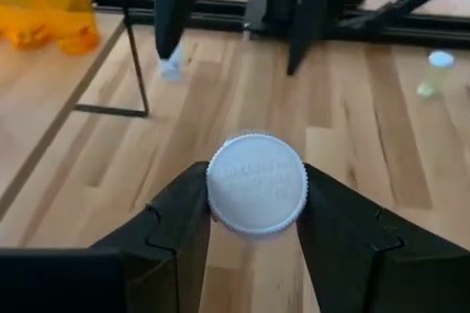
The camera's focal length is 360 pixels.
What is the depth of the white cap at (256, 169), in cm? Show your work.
Physical span ≈ 2.8 cm
Edges: (256, 133), (256, 237)
Apparent span = 237 - 133 = 104 px
Distance from the camera = focal length · physical span / apparent span = 360 · 2.8 / 104 = 9.7 cm
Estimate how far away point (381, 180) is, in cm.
39.1
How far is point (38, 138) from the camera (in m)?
0.249
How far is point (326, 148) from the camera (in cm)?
42.6
